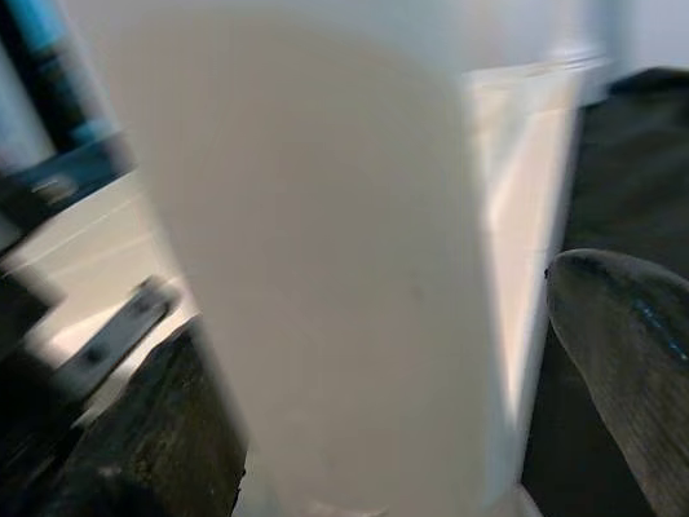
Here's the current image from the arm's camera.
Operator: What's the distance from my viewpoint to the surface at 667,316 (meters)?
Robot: 0.064 meters
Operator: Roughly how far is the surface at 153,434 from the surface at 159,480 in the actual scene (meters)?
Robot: 0.006 meters
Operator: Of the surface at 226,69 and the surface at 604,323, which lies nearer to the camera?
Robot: The surface at 226,69
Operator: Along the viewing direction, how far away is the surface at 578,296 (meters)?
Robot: 0.076 meters
